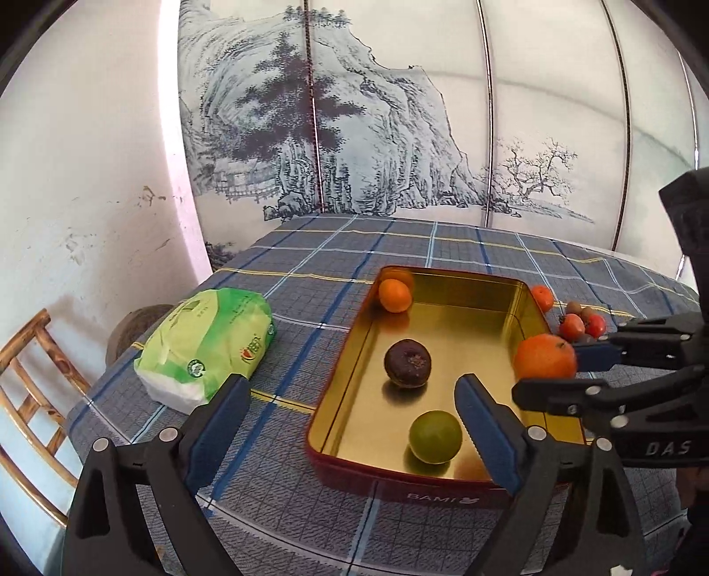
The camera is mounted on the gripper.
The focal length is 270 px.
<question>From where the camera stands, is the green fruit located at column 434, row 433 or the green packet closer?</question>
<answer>the green fruit</answer>
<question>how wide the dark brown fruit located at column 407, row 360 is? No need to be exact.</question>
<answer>0.04 metres</answer>
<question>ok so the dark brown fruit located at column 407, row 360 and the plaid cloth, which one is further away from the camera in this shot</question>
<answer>the dark brown fruit</answer>
